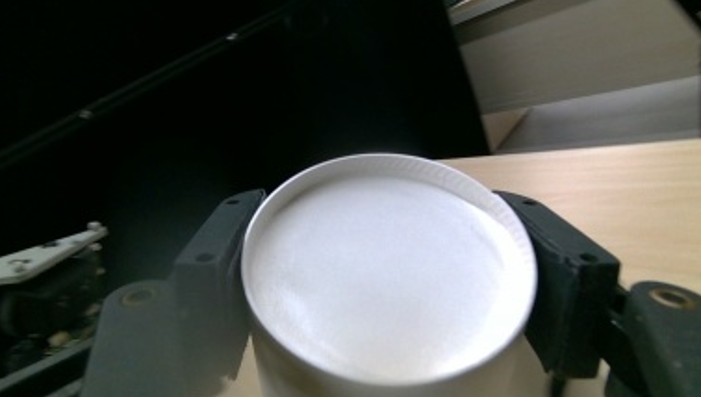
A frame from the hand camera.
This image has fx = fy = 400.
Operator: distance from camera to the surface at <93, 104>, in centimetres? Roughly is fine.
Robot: 108
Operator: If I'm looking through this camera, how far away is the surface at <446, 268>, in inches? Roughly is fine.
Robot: 3
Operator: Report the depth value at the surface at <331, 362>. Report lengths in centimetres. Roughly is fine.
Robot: 7
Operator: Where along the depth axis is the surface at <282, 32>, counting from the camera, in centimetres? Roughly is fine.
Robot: 137
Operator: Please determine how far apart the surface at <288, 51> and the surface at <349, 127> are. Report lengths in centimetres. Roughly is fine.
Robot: 34
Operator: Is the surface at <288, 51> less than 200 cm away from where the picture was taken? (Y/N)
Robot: Y
